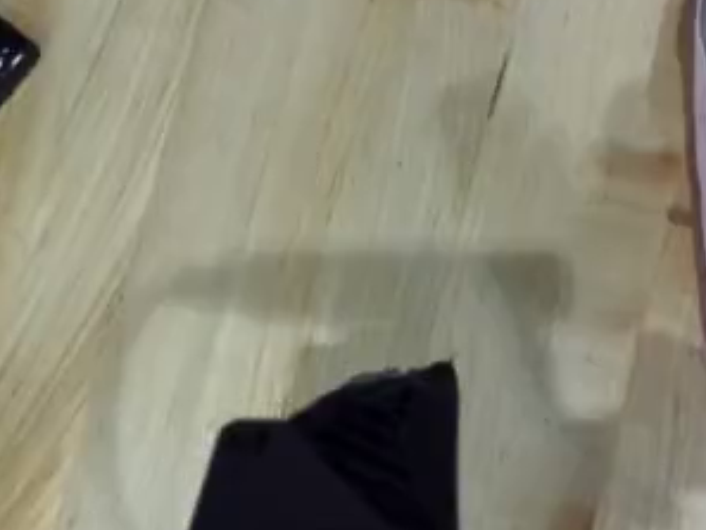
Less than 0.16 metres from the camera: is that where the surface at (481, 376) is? no
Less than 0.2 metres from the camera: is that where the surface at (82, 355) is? no
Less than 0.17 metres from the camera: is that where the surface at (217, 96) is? no
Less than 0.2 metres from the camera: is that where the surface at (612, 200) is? no
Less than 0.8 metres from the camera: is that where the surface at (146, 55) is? yes
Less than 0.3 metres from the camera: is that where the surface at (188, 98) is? no
